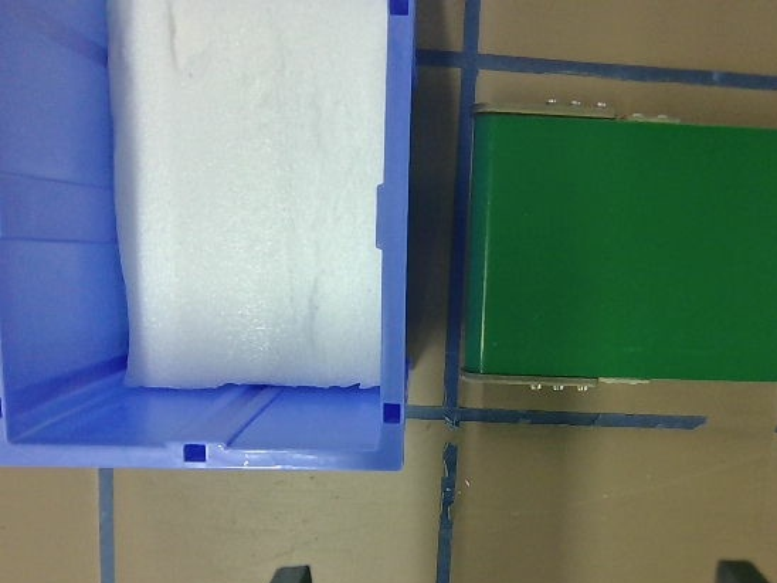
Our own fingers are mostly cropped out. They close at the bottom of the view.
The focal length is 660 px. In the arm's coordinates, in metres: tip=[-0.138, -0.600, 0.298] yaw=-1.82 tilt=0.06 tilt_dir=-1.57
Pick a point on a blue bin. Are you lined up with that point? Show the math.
Blue bin: pixel (71, 412)
Spot straight below the gripper: (453, 382)
Gap right in the picture ≈ -0.216 m
Gap up in the picture ≈ 0.004 m
Picture right, in the arm's axes = (cos(yaw), sin(yaw)) = (cos(-1.82), sin(-1.82)) = (-0.247, -0.969)
Picture up, in the arm's axes = (-sin(yaw), cos(yaw)) = (0.969, -0.247)
Move = gap right × picture right + gap up × picture up = -0.216 × (-0.247, -0.969) + 0.004 × (0.969, -0.247) = (0.057, 0.208) m
New position = tip + move = (-0.138, -0.600) + (0.057, 0.208) = (-0.081, -0.392) m
Distance to move = √(0.057² + 0.208²) = 0.216 m
Lined up (within 0.02 m)? 0.216 ≥ 0.02, so no
